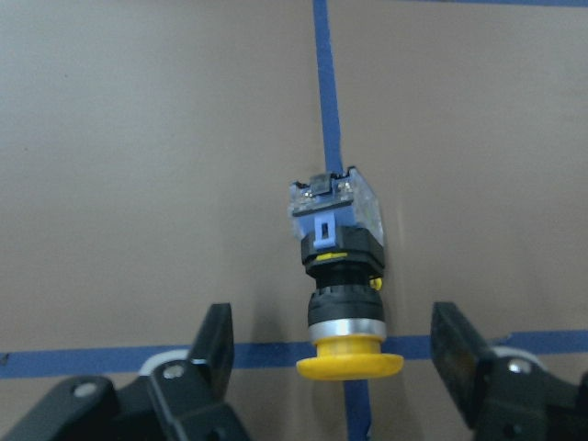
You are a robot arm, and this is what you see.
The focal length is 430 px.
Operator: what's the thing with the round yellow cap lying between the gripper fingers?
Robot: It looks like a yellow push button switch with a black body and a clear-and-blue block on the back.
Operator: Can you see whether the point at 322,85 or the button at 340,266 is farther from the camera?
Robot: The point at 322,85.
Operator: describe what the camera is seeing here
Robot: A wrist camera view of a push-button-like part lying on a tan surface with crossing blue lines, with dark gripper fingers at the bottom edge.
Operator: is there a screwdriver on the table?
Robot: No, no screwdriver in view.
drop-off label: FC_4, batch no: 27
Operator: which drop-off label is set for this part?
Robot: The drop-off label is FC_4.
